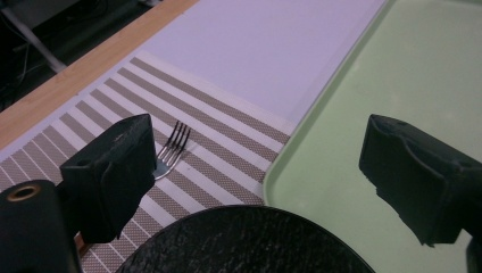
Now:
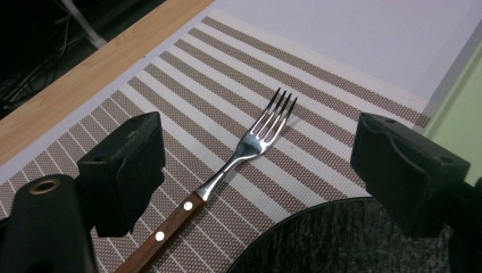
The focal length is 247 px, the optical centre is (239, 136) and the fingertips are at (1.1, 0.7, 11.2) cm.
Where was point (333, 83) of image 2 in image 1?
[228, 113]
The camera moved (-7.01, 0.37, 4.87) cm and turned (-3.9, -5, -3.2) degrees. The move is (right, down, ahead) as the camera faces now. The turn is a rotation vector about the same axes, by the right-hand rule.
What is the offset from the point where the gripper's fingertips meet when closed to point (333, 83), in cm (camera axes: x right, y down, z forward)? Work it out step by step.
Match in image 1: (228, 113)
Lens distortion: small
With the camera's turn undone = (228, 113) rotated by (3.9, 5, 3.2) degrees = (251, 96)
Parallax in x = 251 - 333 = -82 px
Pixels from centre = 251 - 239 = 12 px
Depth = (focal length * move right - pixels from centre * move ahead) / parallax = (247 * (-7.01) - 12 * 4.87) / (-82) = (-1731.47 - 58.44) / (-82) = -1789.91 / (-82) = 21.8 cm
Right of the camera = (x - centre x) * depth / focal length = (333 - 239) * 21.8 / 247 = 8.3 cm
Down from the camera = (y - centre y) * depth / focal length = (83 - 136) * 21.8 / 247 = -4.7 cm
From the fingertips = (right, down, depth) - fingertips = (8.3, -4.7, 21.8) - (1.1, 0.7, 11.2) = (7.2, -5.4, 10.6) cm
Between the fingers? no
